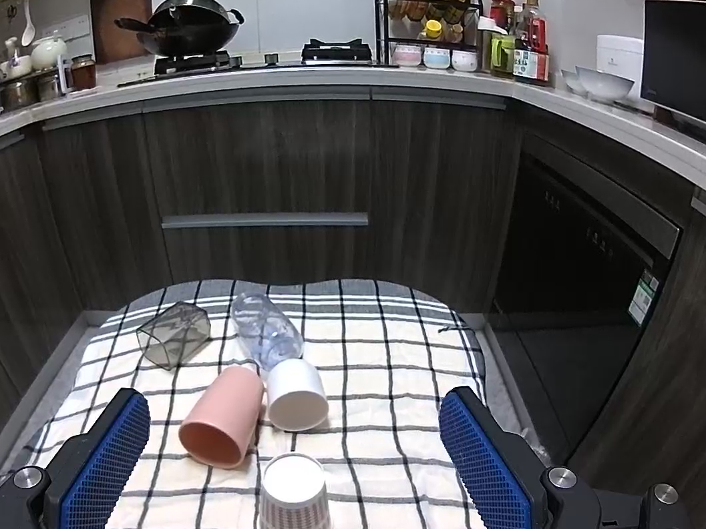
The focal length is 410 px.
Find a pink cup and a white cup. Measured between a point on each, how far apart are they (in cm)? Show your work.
Pink cup: at (215, 423), depth: about 39.2 cm
White cup: at (293, 387), depth: about 44.1 cm
Gap across the image: about 8.3 cm
Depth gap = 44.1 - 39.2 = 4.9 cm
Straight-line distance = sqrt(gap across the image^2 + depth gap^2) = sqrt(8.3^2 + 4.9^2) = 9.6 cm
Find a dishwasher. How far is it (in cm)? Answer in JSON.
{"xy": [586, 251], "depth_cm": 66.0}
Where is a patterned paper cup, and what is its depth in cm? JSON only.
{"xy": [293, 504], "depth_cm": 29.3}
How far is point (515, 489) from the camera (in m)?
0.07
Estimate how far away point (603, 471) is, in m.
0.54
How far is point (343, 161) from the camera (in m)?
1.04
